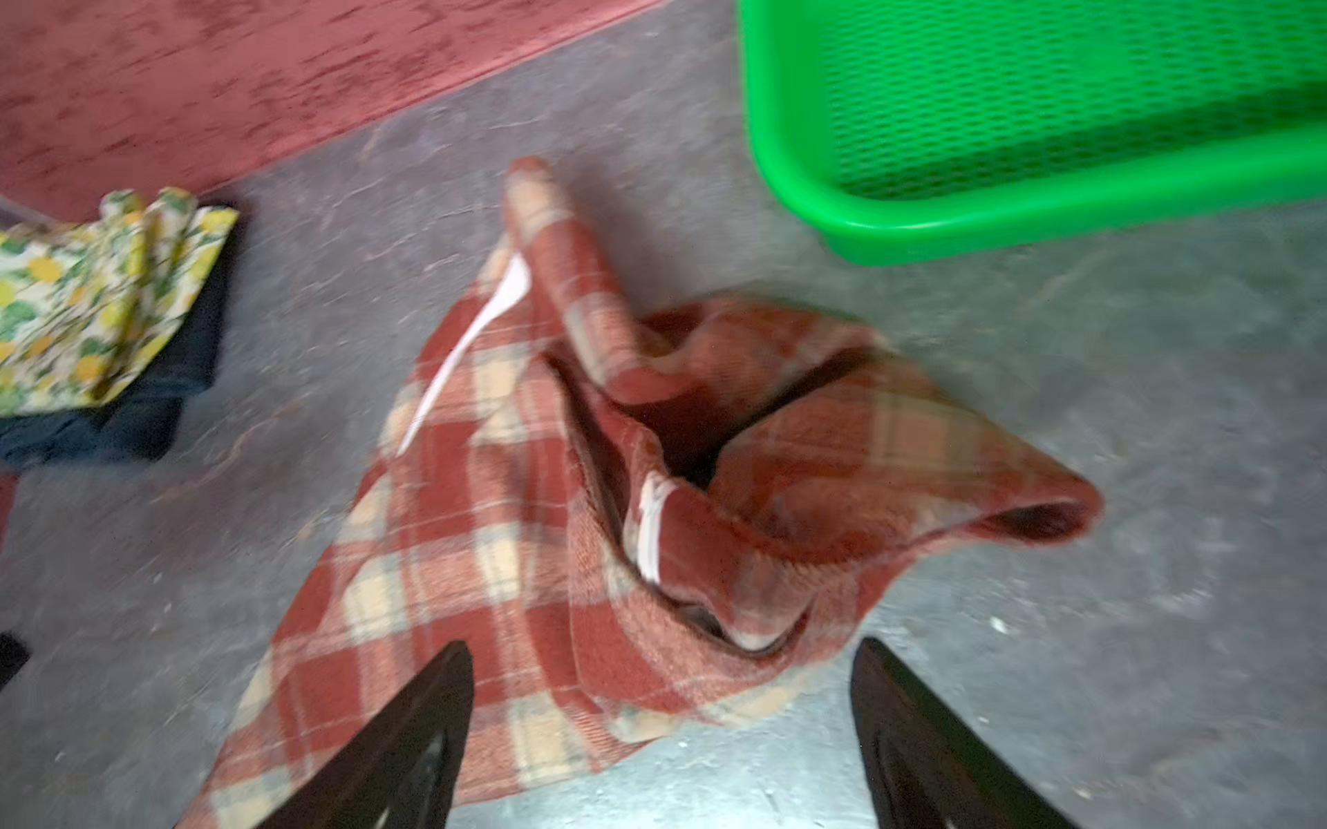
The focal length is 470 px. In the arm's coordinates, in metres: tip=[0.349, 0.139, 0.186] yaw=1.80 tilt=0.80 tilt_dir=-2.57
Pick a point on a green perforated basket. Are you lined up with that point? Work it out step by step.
Green perforated basket: at (956, 125)
Where the gripper would land if lowered vertically: (722, 615)
Offset right in the image ≈ 0.131 m
Offset up in the image ≈ 0.243 m
Image right, in the arm's axes = (cos(yaw), sin(yaw)) = (cos(1.80), sin(1.80)) = (-0.227, 0.974)
Image up, in the arm's axes = (-sin(yaw), cos(yaw)) = (-0.974, -0.227)
Move = offset right × image right + offset up × image up = 0.131 × (-0.227, 0.974) + 0.243 × (-0.974, -0.227) = (-0.266, 0.072) m
New position = tip + move = (0.349, 0.139) + (-0.266, 0.072) = (0.083, 0.211) m
Distance to move = √((-0.266)² + 0.072²) = 0.276 m
Lined up (within 0.02 m)? 0.276 ≥ 0.02, so no
